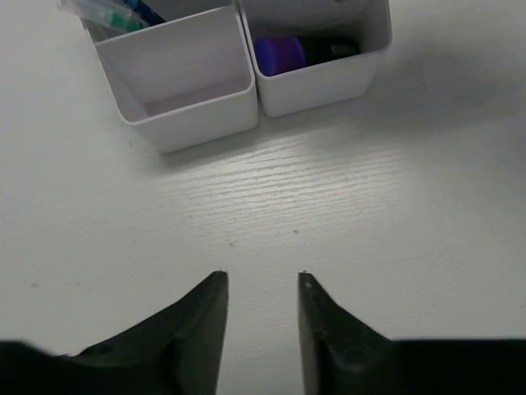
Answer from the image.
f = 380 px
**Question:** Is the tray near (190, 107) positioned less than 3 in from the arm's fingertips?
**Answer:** no

